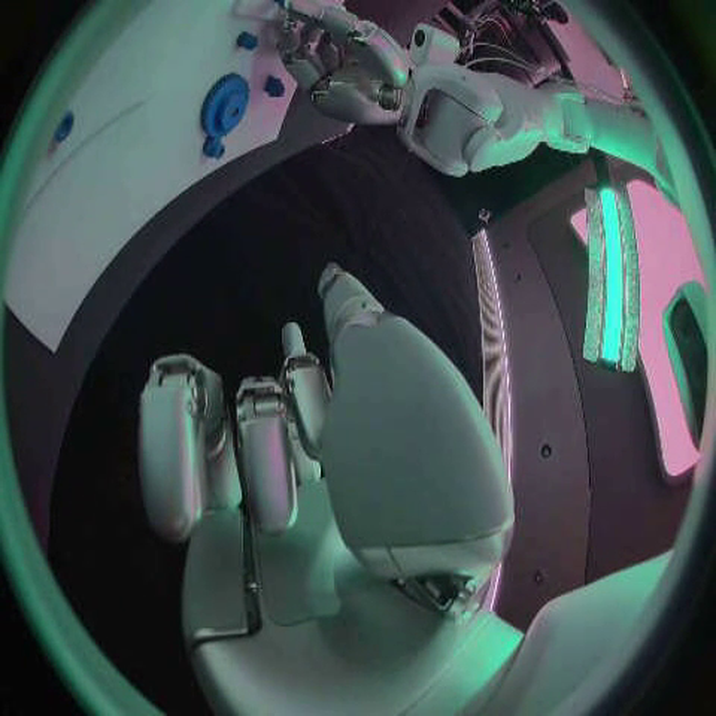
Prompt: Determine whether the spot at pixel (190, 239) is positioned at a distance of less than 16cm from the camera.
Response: no

